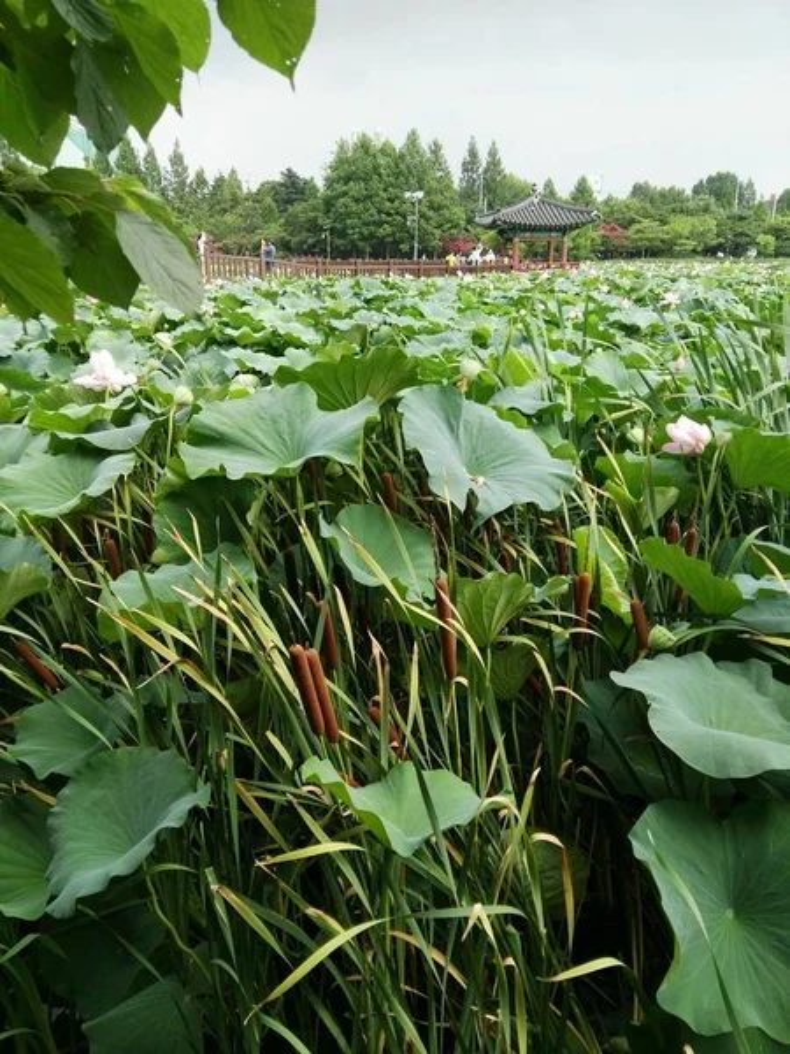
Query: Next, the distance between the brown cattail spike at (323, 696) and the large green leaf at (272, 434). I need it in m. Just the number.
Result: 0.486
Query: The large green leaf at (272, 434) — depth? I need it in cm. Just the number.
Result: 206.7
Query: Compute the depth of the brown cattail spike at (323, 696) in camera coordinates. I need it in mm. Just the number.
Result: 1931
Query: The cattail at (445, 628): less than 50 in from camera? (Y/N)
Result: N
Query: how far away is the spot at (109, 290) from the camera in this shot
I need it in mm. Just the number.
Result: 1971
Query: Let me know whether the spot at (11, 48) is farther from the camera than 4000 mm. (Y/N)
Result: N
